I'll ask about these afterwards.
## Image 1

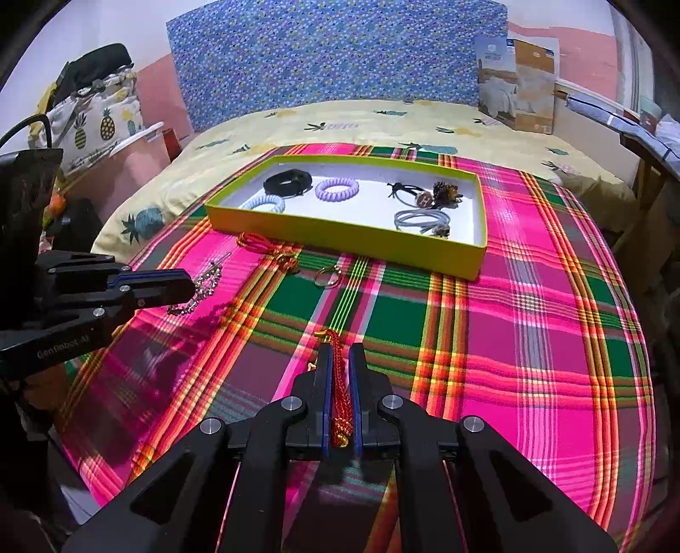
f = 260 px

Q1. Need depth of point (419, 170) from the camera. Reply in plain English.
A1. Depth: 28 cm.

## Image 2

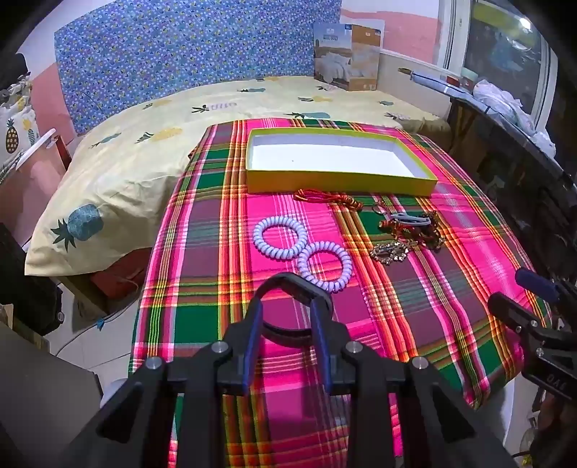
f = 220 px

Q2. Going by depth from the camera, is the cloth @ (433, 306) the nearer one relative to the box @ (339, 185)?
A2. Yes

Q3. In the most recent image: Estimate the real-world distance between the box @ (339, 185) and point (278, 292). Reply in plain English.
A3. 16 cm

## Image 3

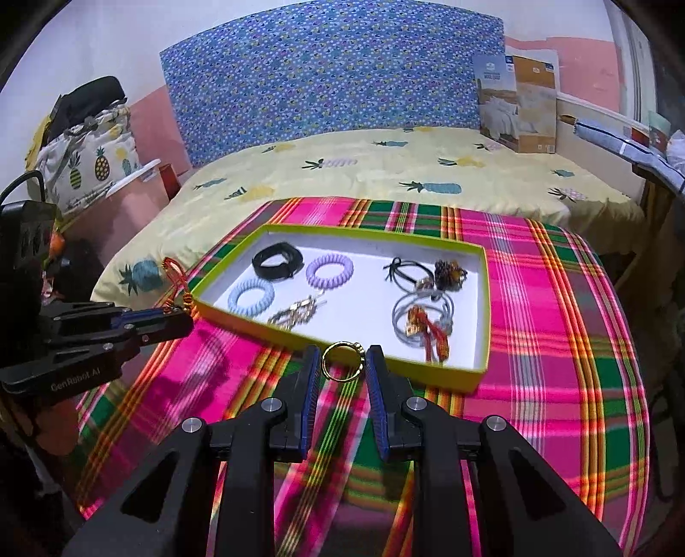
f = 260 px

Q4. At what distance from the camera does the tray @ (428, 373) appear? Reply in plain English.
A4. Depth: 17 cm.

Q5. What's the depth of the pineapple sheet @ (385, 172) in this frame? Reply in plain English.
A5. Approximately 76 cm.

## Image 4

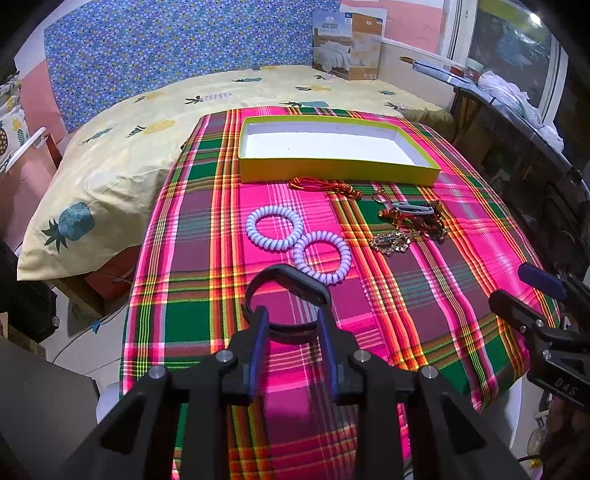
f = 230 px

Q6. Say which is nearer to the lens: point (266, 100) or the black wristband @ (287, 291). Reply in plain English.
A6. The closer one is the black wristband @ (287, 291).

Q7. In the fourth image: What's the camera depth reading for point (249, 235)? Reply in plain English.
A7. Depth: 20 cm.

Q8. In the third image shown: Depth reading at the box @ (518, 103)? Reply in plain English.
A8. Its depth is about 78 cm.

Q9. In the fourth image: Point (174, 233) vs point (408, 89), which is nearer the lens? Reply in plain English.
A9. Closer: point (174, 233)

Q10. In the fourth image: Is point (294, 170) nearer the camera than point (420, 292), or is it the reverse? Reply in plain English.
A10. It looks like point (420, 292) is nearer.

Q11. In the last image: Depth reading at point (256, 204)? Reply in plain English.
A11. Looks like 24 cm.

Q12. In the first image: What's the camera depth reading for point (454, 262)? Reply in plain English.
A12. Estimated at 18 cm.

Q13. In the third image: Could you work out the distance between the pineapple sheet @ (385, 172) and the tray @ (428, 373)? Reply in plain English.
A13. Around 73 cm.

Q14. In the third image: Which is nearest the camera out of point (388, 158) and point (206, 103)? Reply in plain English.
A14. Point (388, 158) is nearer.

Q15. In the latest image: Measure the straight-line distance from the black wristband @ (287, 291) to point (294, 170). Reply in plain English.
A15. 14 cm or so.

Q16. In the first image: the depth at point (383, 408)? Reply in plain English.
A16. 8 cm from the camera.

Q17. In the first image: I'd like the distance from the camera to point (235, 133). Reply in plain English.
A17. Approximately 96 cm.

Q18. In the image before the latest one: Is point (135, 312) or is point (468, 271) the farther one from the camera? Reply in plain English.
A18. Point (468, 271) is more distant.

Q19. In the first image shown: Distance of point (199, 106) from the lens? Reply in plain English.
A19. I'd estimate 109 cm.

